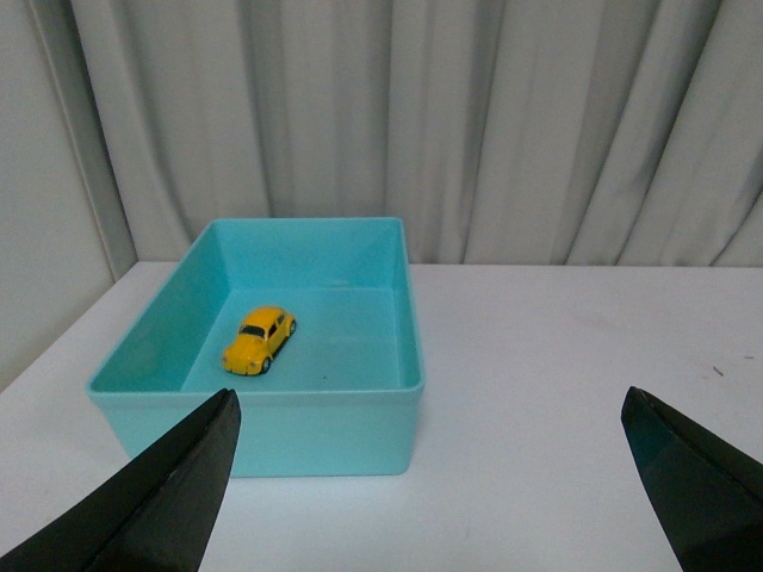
Measured along its longest side, the toy at 268,327 is about 3.2in.
The camera is separated from the toy at 268,327 by 19.1in.
Edge to edge, the toy at 268,327 spans 1.8in.
The camera sees the long turquoise plastic box at 348,303 at a depth of 24.0in.
Going straight from the toy at 268,327 to the long turquoise plastic box at 348,303 covers 5.7in.
